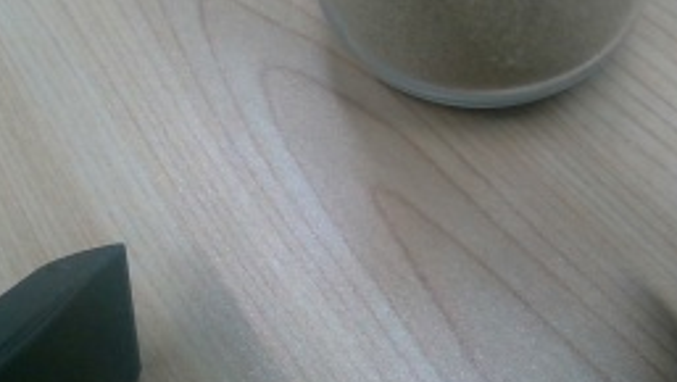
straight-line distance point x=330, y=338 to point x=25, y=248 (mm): 61
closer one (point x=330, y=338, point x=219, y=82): point x=330, y=338
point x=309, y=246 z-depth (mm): 108
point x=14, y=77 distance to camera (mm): 131
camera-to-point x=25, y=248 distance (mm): 111
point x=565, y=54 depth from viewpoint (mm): 107
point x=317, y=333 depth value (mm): 100
